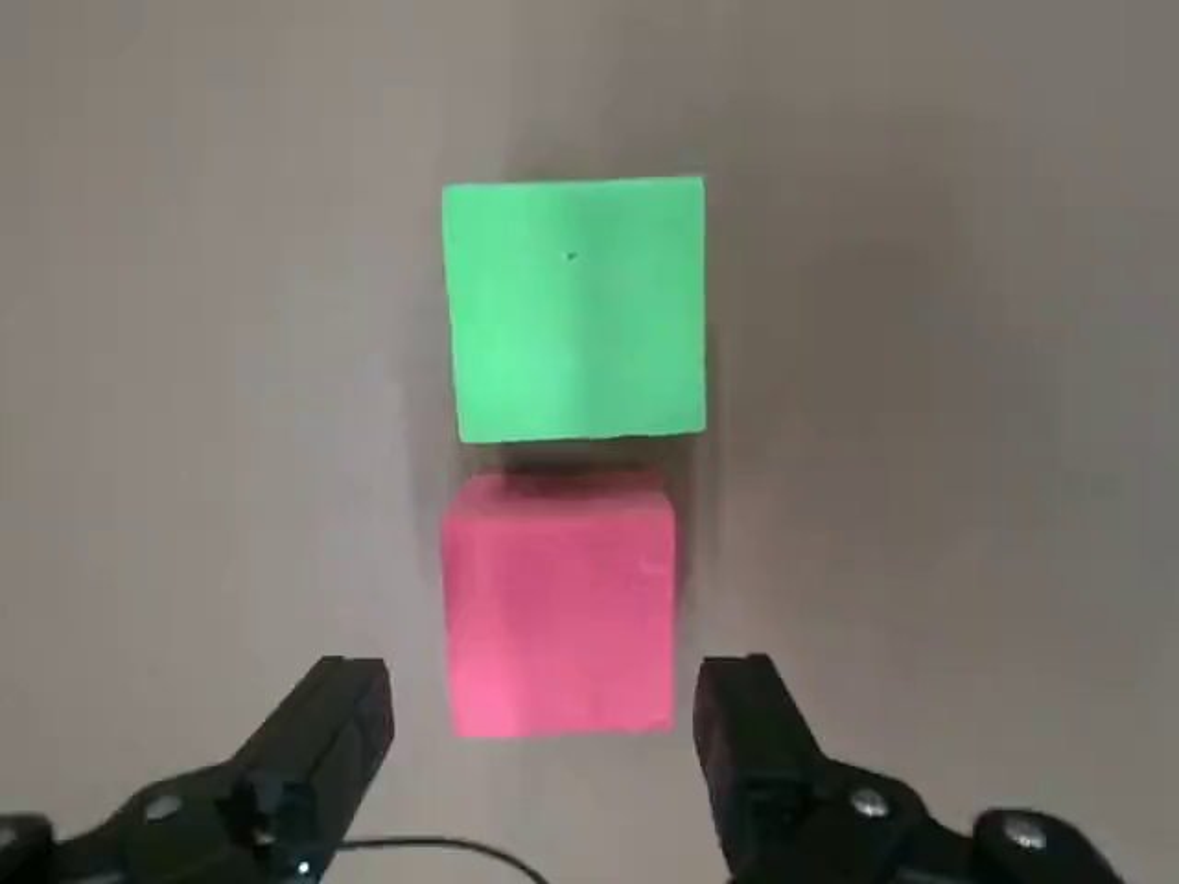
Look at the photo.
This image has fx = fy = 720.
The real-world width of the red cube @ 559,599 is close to 5.9cm.
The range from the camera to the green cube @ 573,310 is 16.7cm.
